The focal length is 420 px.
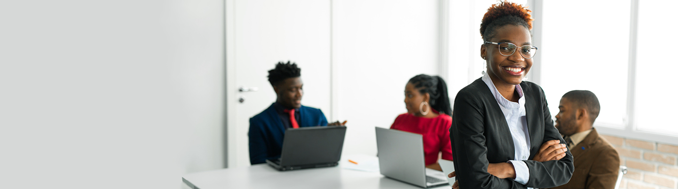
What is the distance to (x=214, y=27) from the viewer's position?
3061mm

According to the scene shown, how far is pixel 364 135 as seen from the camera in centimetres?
392

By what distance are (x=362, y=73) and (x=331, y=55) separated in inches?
15.2

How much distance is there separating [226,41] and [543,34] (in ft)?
7.74

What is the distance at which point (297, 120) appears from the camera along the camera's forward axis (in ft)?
8.25

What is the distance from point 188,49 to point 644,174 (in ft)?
10.1

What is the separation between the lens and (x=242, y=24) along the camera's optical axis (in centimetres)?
315

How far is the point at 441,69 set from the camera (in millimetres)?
4301

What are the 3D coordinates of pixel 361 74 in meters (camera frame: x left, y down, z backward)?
(-0.20, -0.18, -3.88)

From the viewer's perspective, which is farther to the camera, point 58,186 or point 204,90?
point 204,90

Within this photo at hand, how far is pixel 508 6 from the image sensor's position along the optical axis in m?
1.17

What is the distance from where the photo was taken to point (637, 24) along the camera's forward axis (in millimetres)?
2631

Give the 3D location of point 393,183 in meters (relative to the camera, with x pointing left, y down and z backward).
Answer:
(-0.23, 0.37, -1.77)

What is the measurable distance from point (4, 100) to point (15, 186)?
0.23m

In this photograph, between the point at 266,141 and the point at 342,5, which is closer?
the point at 266,141

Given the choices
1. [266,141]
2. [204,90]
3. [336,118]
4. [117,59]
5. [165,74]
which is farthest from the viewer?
[336,118]

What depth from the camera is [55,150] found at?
1.26 metres

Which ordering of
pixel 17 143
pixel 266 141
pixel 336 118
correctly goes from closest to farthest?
1. pixel 17 143
2. pixel 266 141
3. pixel 336 118

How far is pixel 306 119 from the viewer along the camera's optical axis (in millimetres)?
2533

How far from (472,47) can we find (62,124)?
3491mm

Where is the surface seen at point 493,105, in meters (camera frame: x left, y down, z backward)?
(-0.42, 0.03, -1.14)

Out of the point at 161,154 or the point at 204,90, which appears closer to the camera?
the point at 161,154

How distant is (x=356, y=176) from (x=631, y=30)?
2080 millimetres
